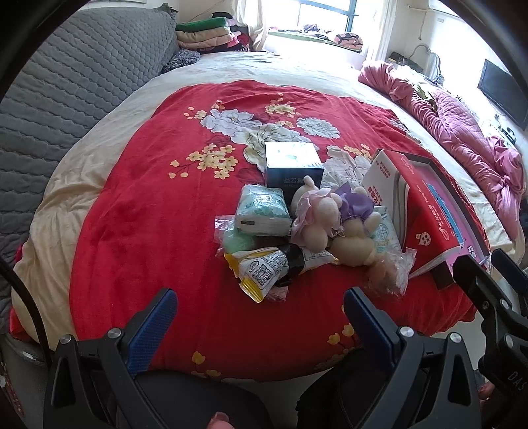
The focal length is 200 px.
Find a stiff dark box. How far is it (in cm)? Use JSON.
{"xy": [294, 165], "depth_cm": 24.6}
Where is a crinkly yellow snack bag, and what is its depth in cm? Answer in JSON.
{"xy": [264, 271], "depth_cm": 17.5}
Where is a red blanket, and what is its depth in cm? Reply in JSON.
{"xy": [139, 205], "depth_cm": 25.2}
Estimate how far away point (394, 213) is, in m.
0.237
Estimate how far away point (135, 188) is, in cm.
26.9
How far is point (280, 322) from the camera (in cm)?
19.9
